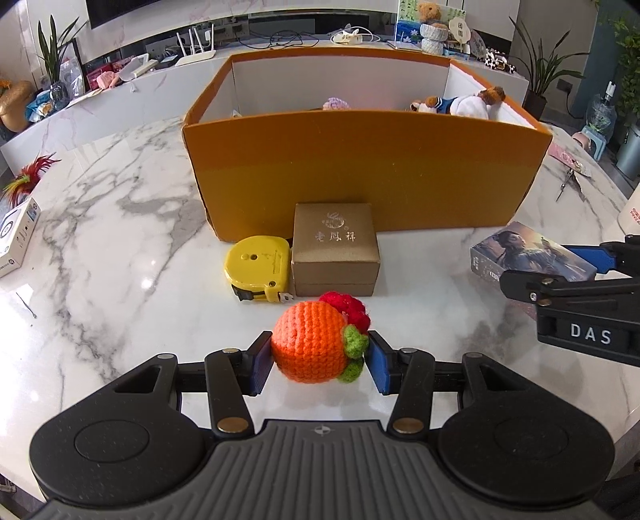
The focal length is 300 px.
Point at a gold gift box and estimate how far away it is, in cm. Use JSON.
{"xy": [335, 247], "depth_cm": 19.6}
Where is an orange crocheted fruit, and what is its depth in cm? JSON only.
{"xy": [309, 341], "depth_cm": 12.2}
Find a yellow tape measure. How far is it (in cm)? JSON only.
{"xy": [258, 266], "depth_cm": 21.5}
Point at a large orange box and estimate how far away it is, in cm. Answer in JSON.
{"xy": [361, 175], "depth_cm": 20.8}
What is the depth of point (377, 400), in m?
0.177
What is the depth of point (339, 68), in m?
0.314
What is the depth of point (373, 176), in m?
0.209
